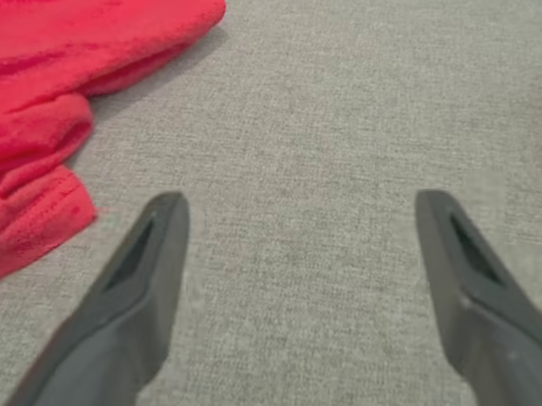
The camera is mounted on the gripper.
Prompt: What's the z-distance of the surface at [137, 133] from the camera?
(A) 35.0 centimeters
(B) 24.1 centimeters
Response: (B)

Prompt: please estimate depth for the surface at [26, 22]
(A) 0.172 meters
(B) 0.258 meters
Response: (B)

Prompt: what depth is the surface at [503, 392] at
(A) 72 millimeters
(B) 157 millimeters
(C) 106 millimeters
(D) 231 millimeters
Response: (A)

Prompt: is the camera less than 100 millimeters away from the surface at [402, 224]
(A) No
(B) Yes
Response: (A)

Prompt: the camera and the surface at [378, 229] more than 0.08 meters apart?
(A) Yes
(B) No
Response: (A)

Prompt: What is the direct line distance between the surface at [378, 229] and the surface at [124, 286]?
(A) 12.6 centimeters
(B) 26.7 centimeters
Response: (A)

